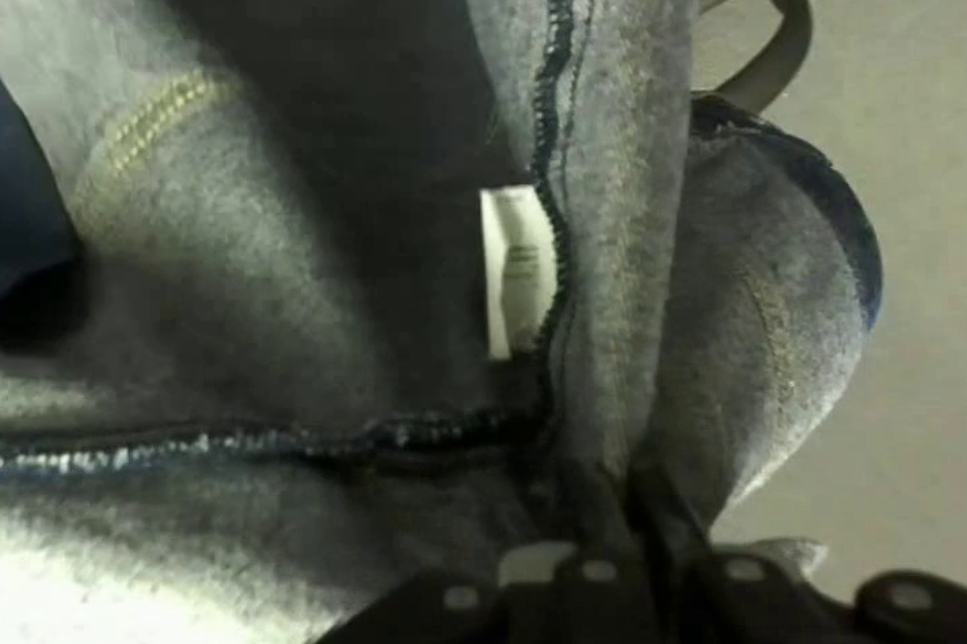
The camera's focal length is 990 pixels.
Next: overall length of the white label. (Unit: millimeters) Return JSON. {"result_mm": 29}
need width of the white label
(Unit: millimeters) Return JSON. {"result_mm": 13}
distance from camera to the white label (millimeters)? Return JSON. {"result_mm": 173}
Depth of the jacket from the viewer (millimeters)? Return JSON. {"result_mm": 181}
